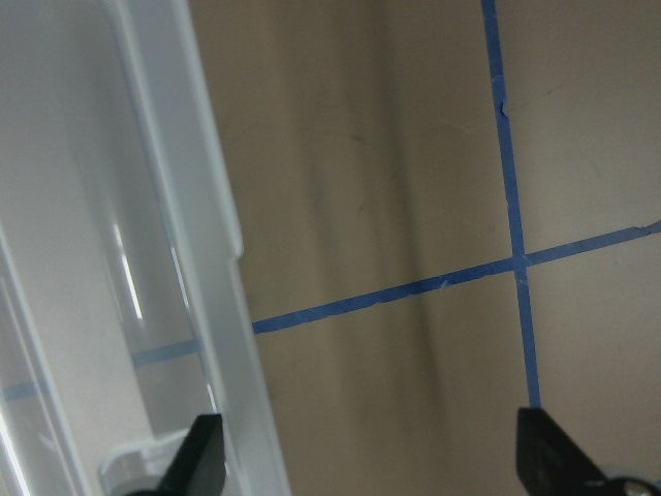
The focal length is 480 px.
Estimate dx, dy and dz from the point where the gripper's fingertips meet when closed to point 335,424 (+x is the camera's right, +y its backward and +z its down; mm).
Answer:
(-10, -200, 73)

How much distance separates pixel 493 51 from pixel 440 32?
0.040 metres

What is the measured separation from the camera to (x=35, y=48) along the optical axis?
0.910 feet

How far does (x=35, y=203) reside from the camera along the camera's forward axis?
293 mm

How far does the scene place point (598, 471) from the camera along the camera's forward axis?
0.368 ft

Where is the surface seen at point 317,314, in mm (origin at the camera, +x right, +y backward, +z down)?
(-10, -342, 46)

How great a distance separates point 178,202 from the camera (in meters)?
0.309

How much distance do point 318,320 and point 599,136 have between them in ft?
0.820

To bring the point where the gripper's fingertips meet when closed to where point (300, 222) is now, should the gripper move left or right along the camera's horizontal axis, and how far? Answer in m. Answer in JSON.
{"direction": "left", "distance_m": 0.034}

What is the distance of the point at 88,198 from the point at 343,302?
7.09 inches

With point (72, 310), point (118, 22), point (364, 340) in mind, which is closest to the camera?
point (118, 22)

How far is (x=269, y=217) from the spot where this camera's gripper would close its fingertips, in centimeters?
18.8

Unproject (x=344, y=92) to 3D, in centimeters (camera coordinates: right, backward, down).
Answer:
(0.8, -31.6, -10.4)

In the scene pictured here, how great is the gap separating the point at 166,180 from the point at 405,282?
7.02 inches

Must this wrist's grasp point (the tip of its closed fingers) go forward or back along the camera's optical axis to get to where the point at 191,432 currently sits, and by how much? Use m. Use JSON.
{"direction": "back", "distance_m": 0.028}

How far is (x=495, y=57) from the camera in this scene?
332 mm

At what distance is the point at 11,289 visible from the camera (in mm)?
300

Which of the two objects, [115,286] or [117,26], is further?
[115,286]

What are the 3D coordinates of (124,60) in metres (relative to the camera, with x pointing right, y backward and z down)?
(-0.125, -0.288, -0.114)

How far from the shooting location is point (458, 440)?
38.4 centimetres

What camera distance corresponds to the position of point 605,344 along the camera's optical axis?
1.294 ft

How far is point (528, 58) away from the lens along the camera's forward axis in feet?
1.102

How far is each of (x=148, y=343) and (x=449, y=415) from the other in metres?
0.234

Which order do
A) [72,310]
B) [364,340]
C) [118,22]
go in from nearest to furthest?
[118,22], [72,310], [364,340]

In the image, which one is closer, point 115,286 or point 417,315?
point 115,286

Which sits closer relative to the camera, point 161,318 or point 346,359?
point 161,318

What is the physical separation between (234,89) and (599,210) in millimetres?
285
